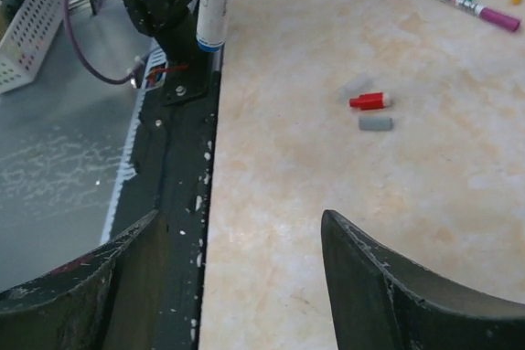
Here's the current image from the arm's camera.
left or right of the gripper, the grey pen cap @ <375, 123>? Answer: right
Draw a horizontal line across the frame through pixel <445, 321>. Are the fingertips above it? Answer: yes
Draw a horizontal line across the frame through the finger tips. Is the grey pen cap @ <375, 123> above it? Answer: yes
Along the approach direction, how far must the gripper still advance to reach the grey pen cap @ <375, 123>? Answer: 7.7 inches
